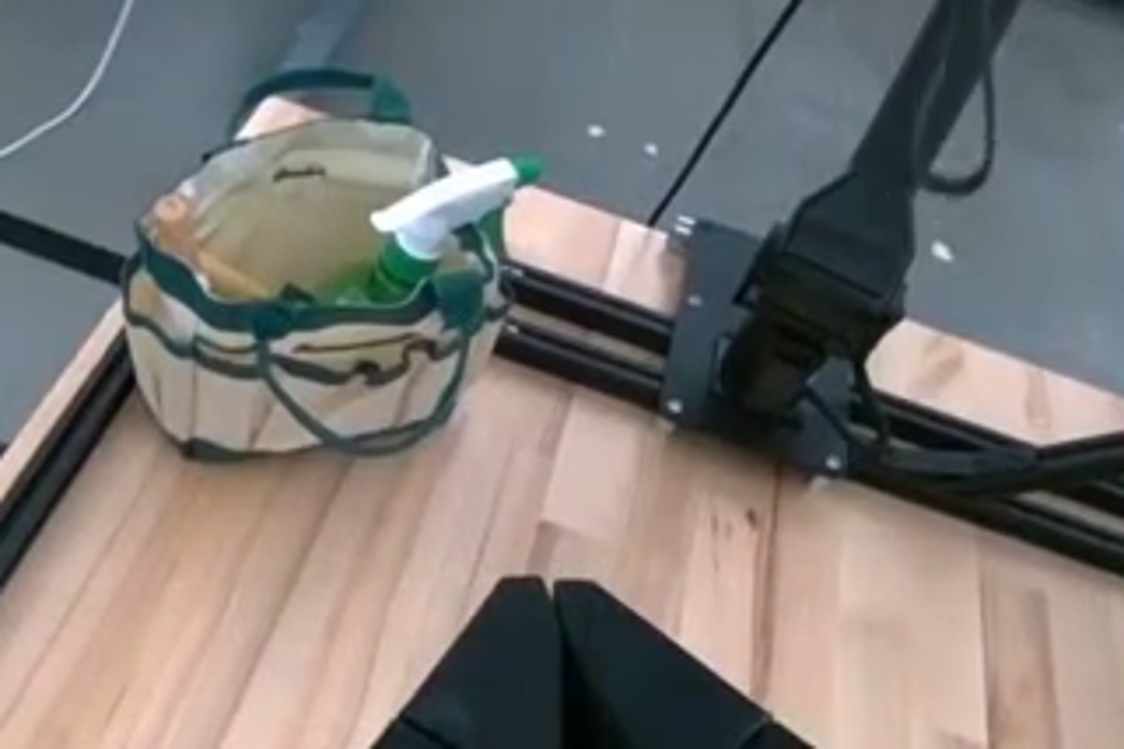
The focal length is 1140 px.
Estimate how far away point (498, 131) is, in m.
2.37
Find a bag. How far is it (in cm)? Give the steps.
Position in the image: (281, 369)
Endpoints: (126, 267), (501, 258)
Apparent size = √((501 − 126)² + (267 − 258)²) = 375 px
Actual size ≈ 18.9 cm
Depth = focal length × actual size ÷ apparent size = 1140 × 18.9 ÷ 375 = 57.5 cm
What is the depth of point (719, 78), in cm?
271.7
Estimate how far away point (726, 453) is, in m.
0.73
